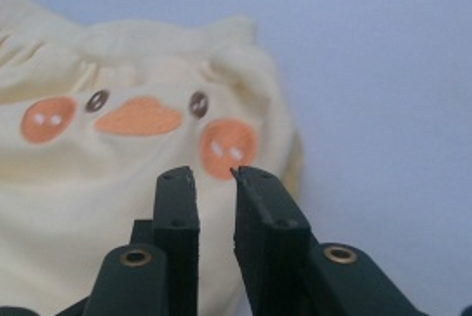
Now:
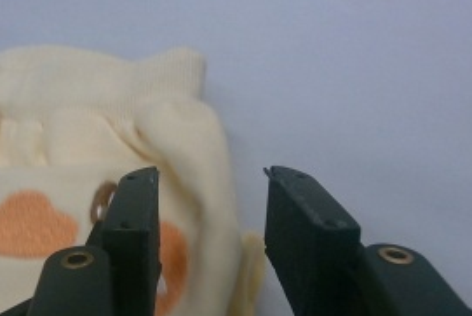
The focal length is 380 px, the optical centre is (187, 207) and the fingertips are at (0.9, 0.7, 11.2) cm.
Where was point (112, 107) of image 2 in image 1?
[190, 54]
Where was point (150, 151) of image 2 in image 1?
[223, 77]
